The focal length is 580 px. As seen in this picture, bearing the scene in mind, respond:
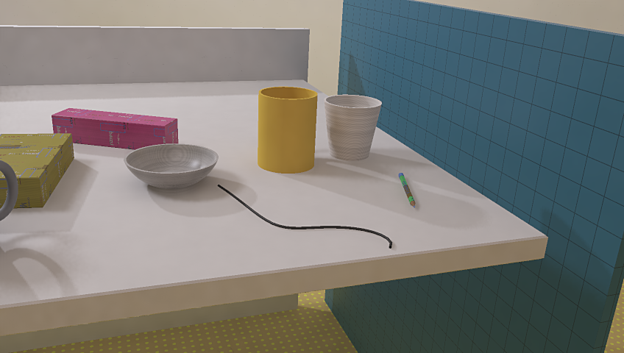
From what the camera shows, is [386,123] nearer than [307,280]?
No

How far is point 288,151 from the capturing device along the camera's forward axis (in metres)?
0.80

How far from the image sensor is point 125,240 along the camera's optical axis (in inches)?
23.64

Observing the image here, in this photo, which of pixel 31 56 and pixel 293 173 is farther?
pixel 31 56

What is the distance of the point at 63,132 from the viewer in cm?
88.8

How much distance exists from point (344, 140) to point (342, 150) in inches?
0.69

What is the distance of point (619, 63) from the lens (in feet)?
2.20

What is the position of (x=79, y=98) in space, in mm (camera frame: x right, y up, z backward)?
(-462, 154, -1154)

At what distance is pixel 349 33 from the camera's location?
4.611ft

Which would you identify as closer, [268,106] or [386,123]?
[268,106]

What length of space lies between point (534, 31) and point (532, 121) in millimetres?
124

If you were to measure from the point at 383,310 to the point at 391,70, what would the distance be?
544 millimetres

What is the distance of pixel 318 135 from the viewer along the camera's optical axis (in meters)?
0.99

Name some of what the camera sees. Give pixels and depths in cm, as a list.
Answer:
- bowl [171, 163]: 79.5 cm
- pencil [407, 189]: 75.5 cm
- mug [286, 129]: 78.7 cm
- cup [351, 125]: 84.5 cm

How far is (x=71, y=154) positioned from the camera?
2.648 ft

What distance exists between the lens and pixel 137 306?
522 millimetres

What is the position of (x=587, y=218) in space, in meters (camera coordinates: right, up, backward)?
(0.347, -0.052, -0.733)

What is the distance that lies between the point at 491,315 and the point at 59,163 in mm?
688
